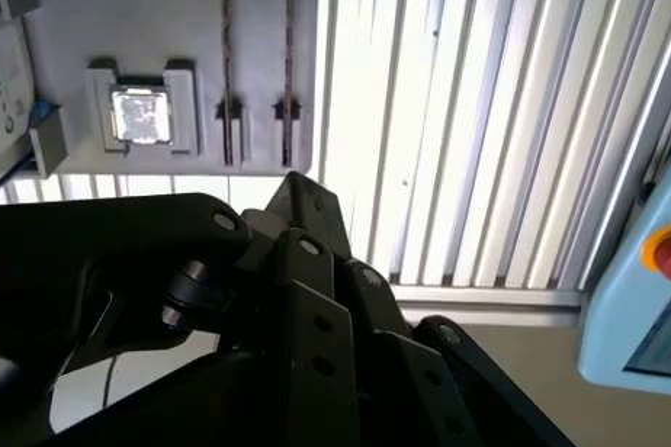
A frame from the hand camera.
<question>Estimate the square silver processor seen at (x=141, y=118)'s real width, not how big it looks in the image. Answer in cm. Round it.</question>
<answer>4</answer>
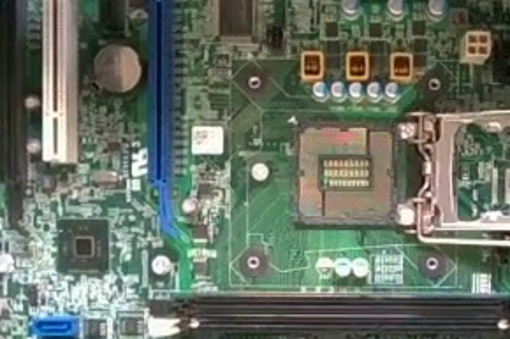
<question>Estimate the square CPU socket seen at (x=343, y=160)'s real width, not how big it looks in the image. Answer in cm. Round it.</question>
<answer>4</answer>
